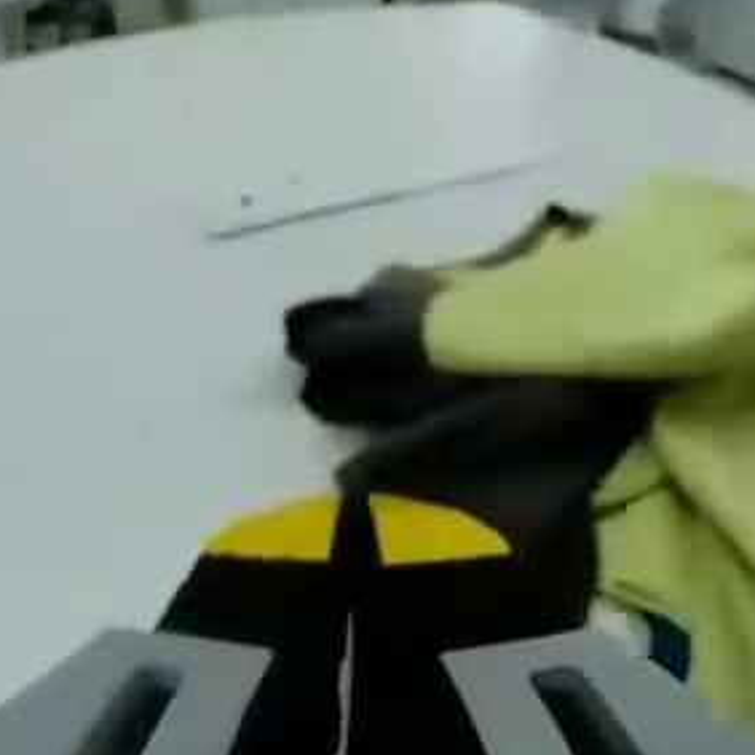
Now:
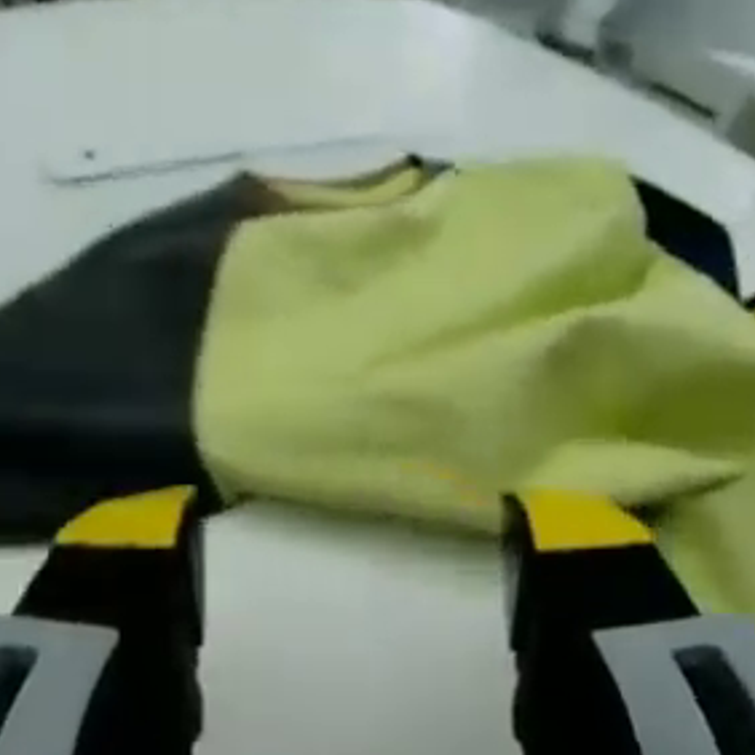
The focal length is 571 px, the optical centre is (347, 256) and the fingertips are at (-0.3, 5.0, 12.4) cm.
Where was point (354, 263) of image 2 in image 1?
[550, 316]
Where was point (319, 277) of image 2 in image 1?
[521, 340]
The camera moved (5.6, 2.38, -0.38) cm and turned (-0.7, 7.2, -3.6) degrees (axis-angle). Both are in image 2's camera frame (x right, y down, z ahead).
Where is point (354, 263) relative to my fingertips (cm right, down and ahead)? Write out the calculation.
Same point in image 1: (550, 316)
Lens distortion: too large to triangulate
Depth by eye ≈ 26.2 cm
Right of the camera = (x − centre x) × depth ÷ focal length = (354 − 347) × 26.2 ÷ 571 = 0.3 cm
Down from the camera = (y − centre y) × depth ÷ focal length = (263 − 256) × 26.2 ÷ 571 = 0.3 cm
From the fingertips = (right, down, depth) − fingertips = (0.3, 0.3, 26.2) − (-0.3, 5.0, 12.4) = (0.6, -4.7, 13.8) cm
Would closing now pinch that exact spot? no
